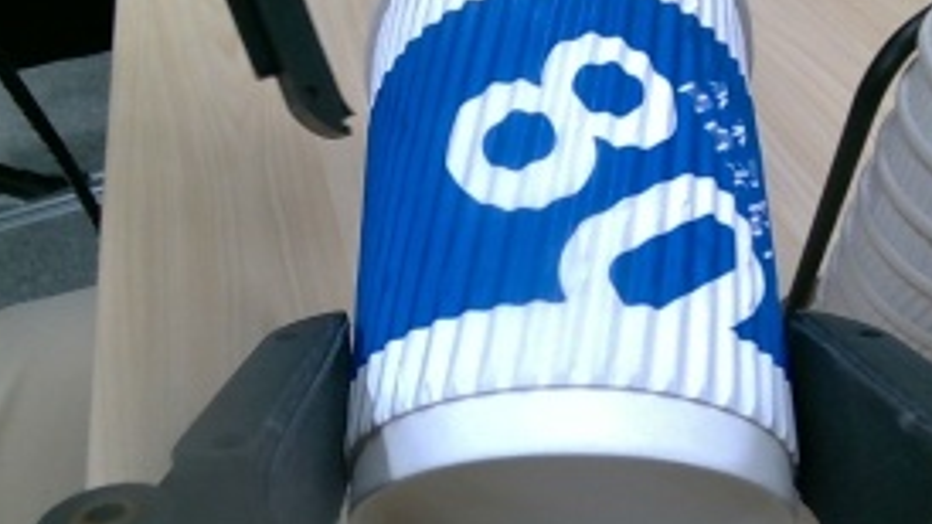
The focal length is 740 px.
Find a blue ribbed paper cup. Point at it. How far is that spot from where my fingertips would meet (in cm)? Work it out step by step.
Where the fingertips would meet: pixel (560, 361), depth ≈ 11.2 cm
Blue ribbed paper cup: pixel (569, 413), depth ≈ 7.0 cm
Ahead = object depth - fingertip depth = 7.0 - 11.2 = -4.2 cm
Right of the fingertips ≈ -0.2 cm
Down from the fingertips ≈ 0.2 cm
Distance = √(ahead² + right² + down²) = √((-4.2)² + (-0.2)² + 0.2²) = 4.2 cm
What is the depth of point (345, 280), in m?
0.313
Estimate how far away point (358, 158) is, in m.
0.362
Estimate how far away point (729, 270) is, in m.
0.081
